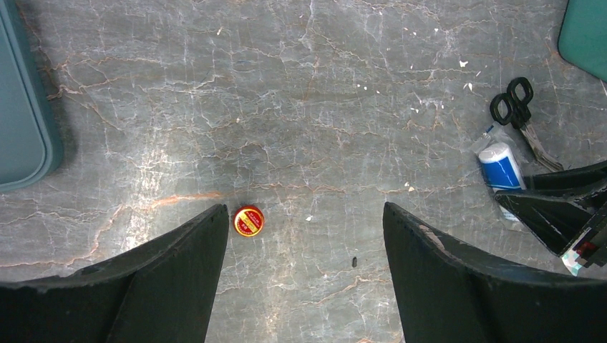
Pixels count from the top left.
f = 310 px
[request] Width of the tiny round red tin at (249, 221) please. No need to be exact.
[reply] Probably around 1 inch.
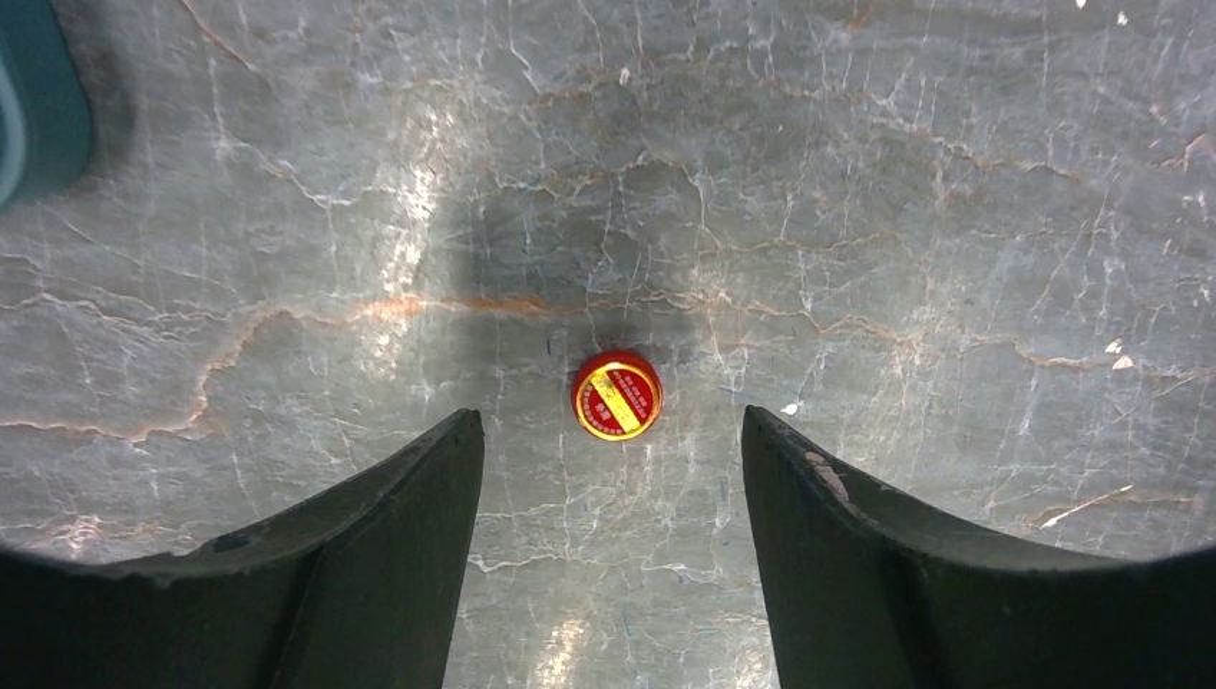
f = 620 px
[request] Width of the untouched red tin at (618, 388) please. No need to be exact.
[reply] Probably around 1 inch.
